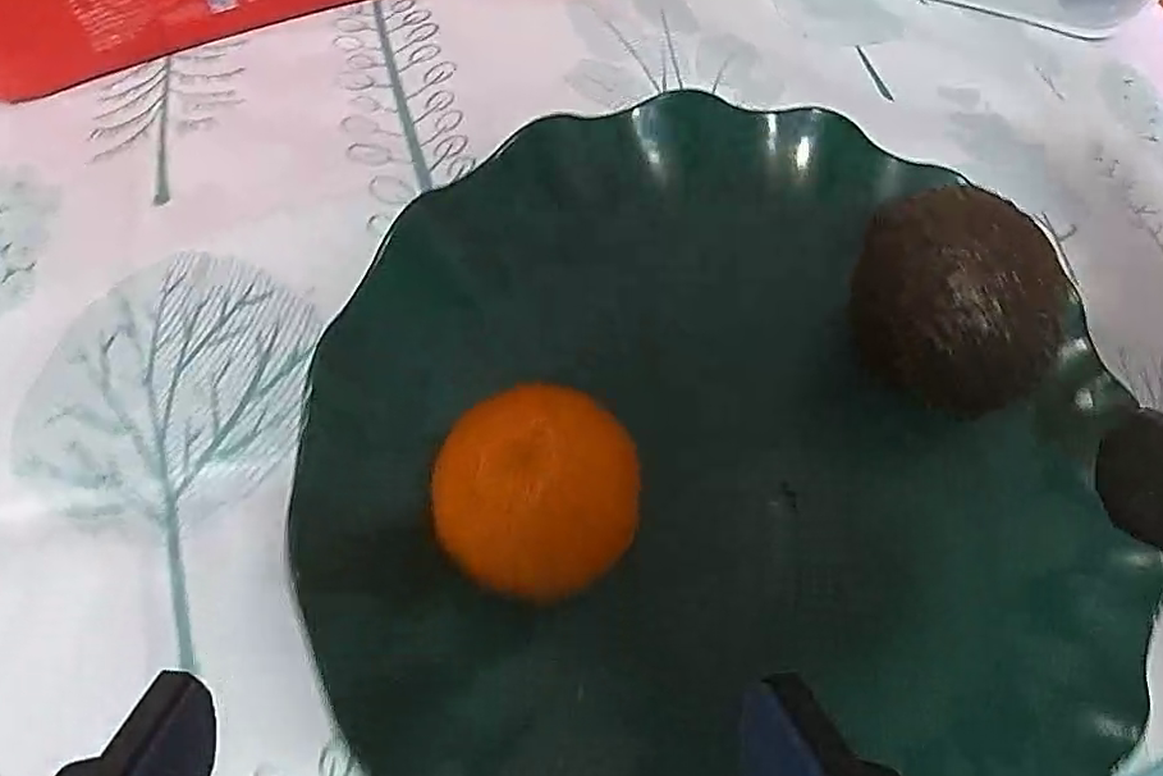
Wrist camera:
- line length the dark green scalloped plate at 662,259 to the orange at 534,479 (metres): 0.089
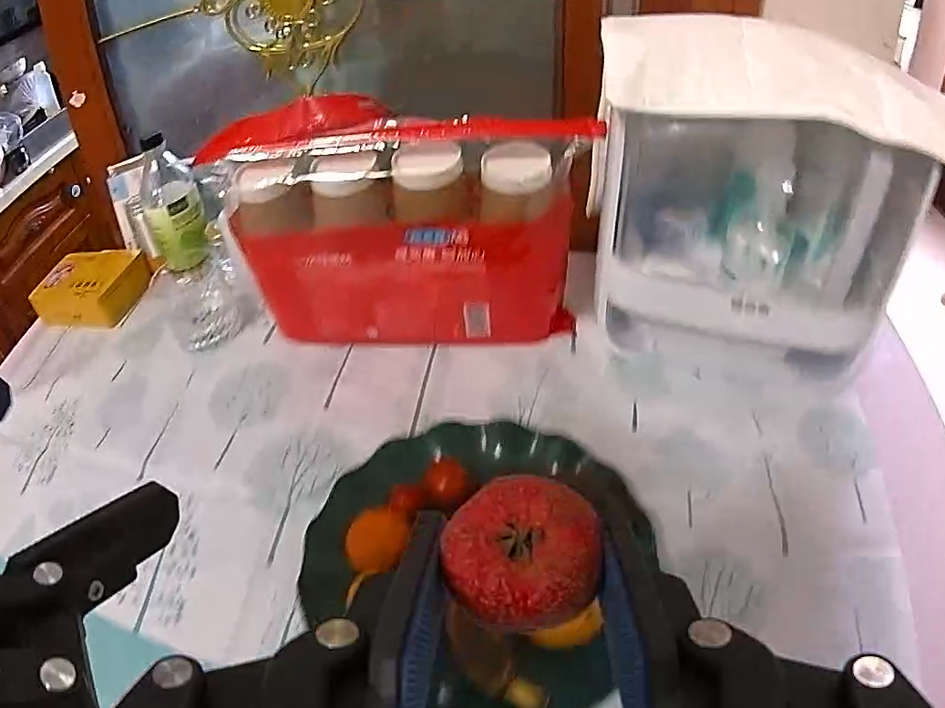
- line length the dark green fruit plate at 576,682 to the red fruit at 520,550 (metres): 0.251
